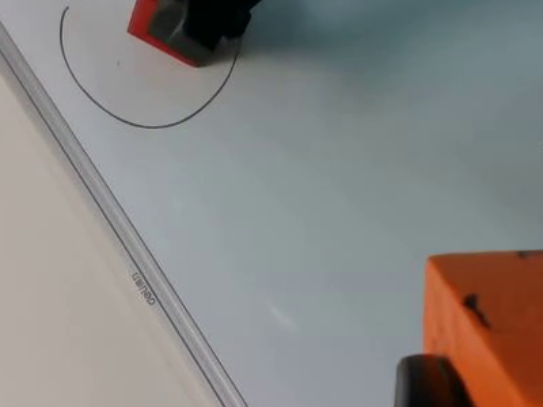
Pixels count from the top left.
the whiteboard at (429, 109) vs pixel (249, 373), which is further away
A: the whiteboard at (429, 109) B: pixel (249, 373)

A

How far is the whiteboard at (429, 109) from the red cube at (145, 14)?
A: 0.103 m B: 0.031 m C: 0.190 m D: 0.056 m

C

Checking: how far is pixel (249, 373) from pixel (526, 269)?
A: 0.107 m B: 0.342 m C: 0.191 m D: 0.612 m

B

